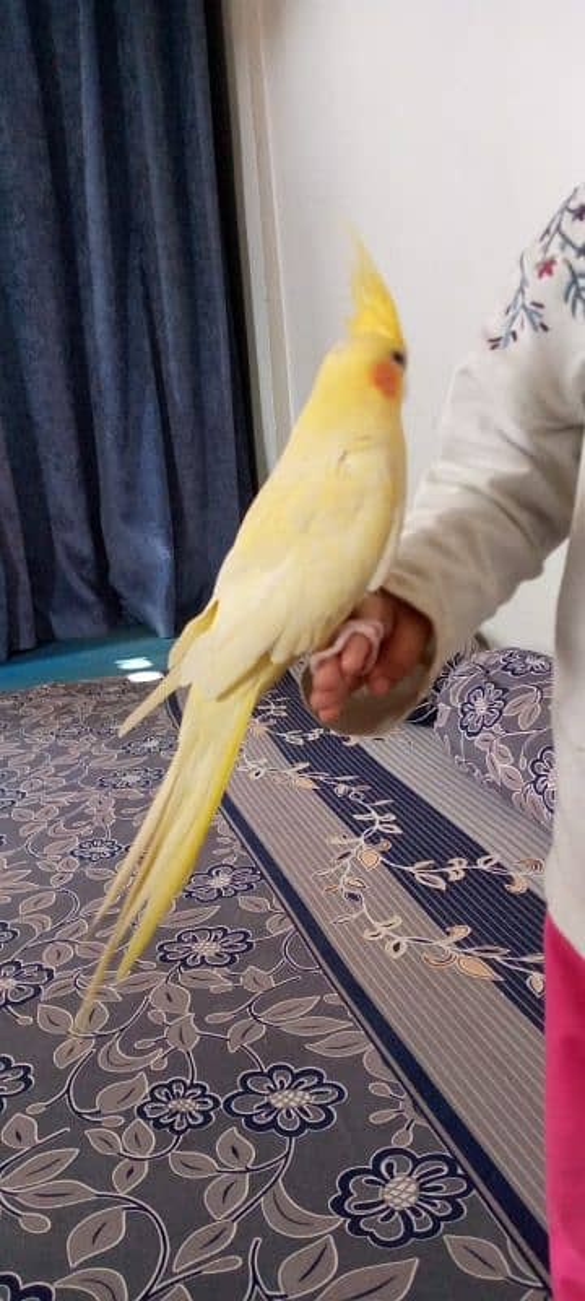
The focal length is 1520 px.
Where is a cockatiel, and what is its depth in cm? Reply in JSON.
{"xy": [275, 596], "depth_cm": 56.4}
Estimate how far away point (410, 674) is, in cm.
59.2
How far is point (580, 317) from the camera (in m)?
0.60
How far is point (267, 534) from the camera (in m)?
0.58
